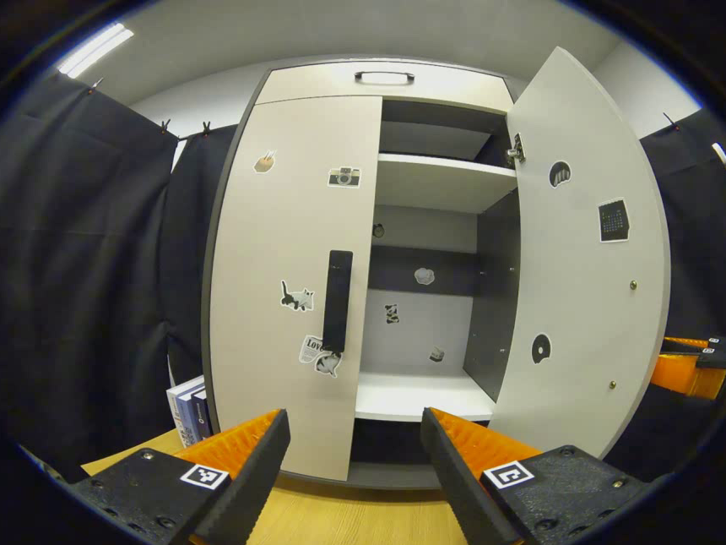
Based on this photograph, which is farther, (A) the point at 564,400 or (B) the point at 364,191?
(B) the point at 364,191

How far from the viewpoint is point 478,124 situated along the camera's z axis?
43.2cm

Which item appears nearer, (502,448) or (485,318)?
(502,448)

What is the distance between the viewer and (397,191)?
1.762 ft

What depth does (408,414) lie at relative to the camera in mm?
379

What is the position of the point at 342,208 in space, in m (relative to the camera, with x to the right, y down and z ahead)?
(-0.030, -0.105, 0.380)

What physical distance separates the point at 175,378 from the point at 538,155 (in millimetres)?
1430

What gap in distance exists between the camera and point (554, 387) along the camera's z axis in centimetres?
23.1

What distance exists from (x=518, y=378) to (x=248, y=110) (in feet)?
2.334

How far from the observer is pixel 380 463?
438 millimetres

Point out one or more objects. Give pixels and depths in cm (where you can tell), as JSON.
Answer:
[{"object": "black handle", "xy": [384, 77], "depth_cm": 39.2}, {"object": "wooden table", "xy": [342, 535]}]

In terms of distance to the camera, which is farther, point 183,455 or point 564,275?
point 564,275

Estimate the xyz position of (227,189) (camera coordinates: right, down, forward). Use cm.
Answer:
(-22.9, -16.1, 39.8)

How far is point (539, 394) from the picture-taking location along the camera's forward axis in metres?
0.256

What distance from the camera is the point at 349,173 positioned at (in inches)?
15.05

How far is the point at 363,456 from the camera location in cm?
46.1

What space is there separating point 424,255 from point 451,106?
1.314 ft

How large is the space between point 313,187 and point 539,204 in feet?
1.087
